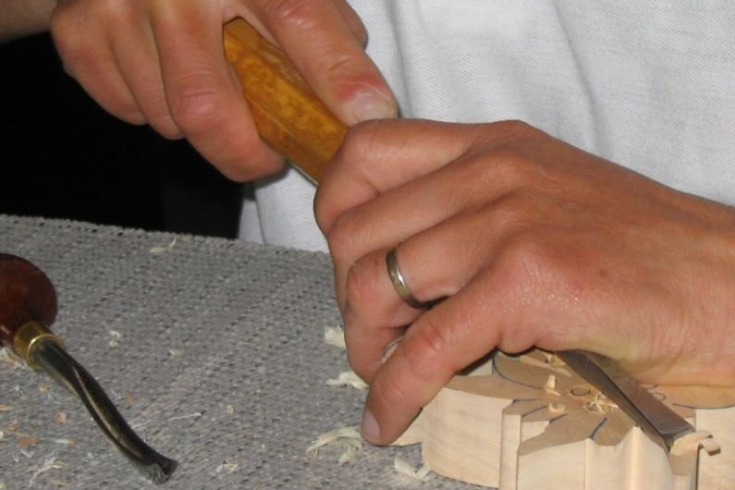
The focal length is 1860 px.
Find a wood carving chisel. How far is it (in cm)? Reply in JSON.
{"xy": [320, 143], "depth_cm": 65.6}
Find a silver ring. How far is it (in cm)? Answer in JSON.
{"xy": [401, 281], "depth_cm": 61.3}
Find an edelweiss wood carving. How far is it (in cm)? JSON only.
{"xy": [585, 451], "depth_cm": 57.8}
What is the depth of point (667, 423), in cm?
55.8
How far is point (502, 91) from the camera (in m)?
0.78
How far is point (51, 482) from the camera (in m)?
0.60
